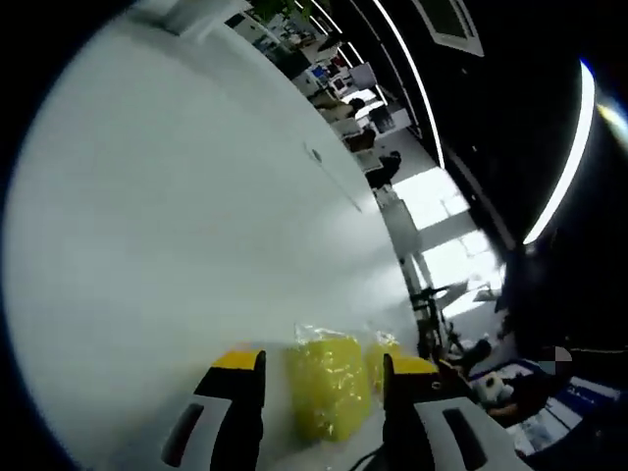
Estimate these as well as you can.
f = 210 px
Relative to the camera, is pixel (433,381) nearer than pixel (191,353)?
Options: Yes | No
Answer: Yes
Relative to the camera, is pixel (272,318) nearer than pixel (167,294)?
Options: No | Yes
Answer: No
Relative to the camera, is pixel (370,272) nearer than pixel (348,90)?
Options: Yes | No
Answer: Yes
